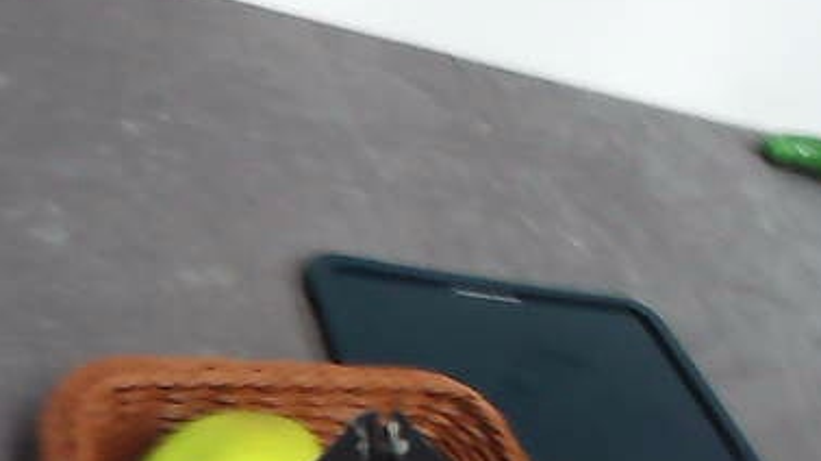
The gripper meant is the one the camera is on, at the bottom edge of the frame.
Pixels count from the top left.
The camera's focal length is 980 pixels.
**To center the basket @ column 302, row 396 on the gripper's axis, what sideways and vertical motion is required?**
32 mm to the left, 124 mm down

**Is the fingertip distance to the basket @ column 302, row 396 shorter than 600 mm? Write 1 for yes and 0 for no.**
1

